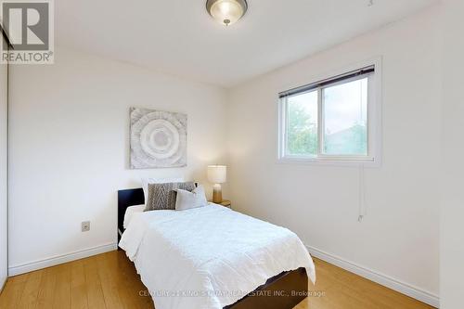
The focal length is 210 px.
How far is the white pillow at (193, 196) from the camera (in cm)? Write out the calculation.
Edges: (175, 205), (207, 201)
Actual span ~ 38.8 cm
Span in the image = sqrt((207 - 175)**2 + (205 - 201)**2) = 32 px
Distance from the camera = focal length * actual span / span in the image = 210 * 38.8 / 32 = 254.6 cm
